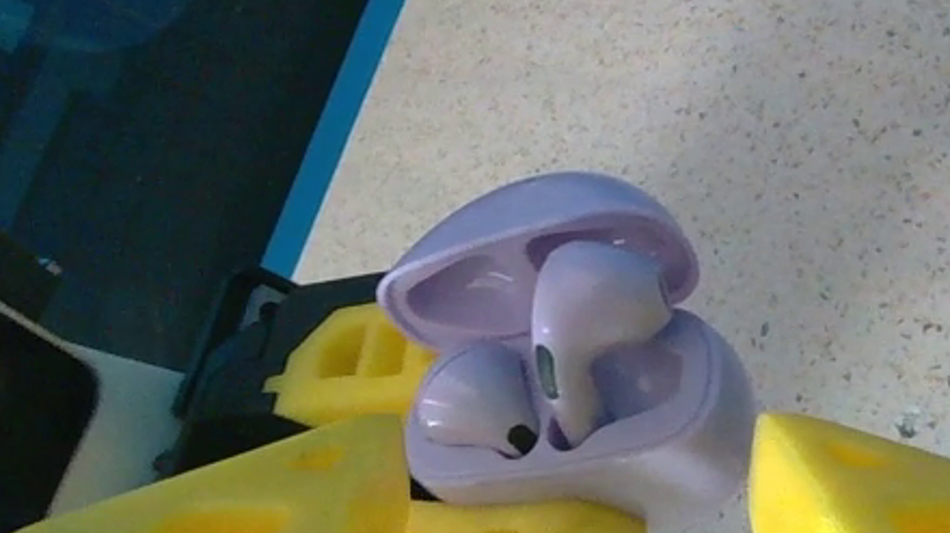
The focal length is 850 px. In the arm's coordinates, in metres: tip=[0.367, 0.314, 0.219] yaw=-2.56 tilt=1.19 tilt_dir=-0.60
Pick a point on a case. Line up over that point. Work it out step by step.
Case: pixel (670, 458)
Spot straight below the gripper: (648, 473)
Offset right in the image ≈ 0.002 m
Offset up in the image ≈ 0.003 m
Image right, in the arm's axes = (cos(yaw), sin(yaw)) = (cos(-2.56), sin(-2.56)) = (-0.836, -0.549)
Image up, in the arm's axes = (-sin(yaw), cos(yaw)) = (0.549, -0.836)
Move = offset right · image right + offset up · image up = 0.002 · (-0.836, -0.549) + 0.003 · (0.549, -0.836) = (0.000, -0.004) m
Target = tip + move = (0.367, 0.314) + (0.000, -0.004) = (0.367, 0.310) m
Length of the move = √(0.000² + (-0.004)²) = 0.004 m
Lined up before the move (within 0.02 m)? 0.004 < 0.02, so yes
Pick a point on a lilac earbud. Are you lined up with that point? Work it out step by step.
Lilac earbud: pixel (601, 296)
Spot straight below the gripper: (648, 473)
Offset right in the image ≈ 0.003 m
Offset up in the image ≈ 0.018 m
Image right, in the arm's axes = (cos(yaw), sin(yaw)) = (cos(-2.56), sin(-2.56)) = (-0.836, -0.549)
Image up, in the arm's axes = (-sin(yaw), cos(yaw)) = (0.549, -0.836)
Move = offset right · image right + offset up · image up = 0.003 · (-0.836, -0.549) + 0.018 · (0.549, -0.836) = (0.007, -0.017) m
Target = tip + move = (0.367, 0.314) + (0.007, -0.017) = (0.374, 0.297) m
Length of the move = √(0.007² + (-0.017)²) = 0.018 m
Lined up (within 0.02 m)? 0.018 < 0.02, so yes
